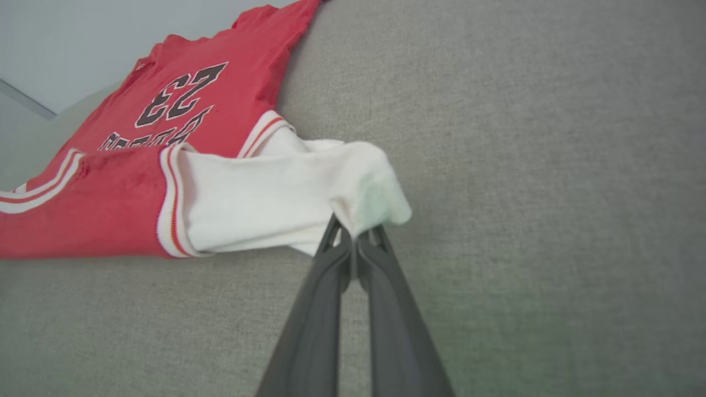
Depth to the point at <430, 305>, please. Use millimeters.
Around 115 millimeters

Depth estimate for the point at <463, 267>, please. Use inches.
Around 4.6 inches

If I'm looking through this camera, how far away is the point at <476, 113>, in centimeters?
Around 15.0 centimeters

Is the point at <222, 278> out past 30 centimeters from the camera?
No

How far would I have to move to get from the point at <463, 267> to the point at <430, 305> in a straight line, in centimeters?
Around 2.2 centimeters

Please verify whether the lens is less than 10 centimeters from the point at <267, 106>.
No

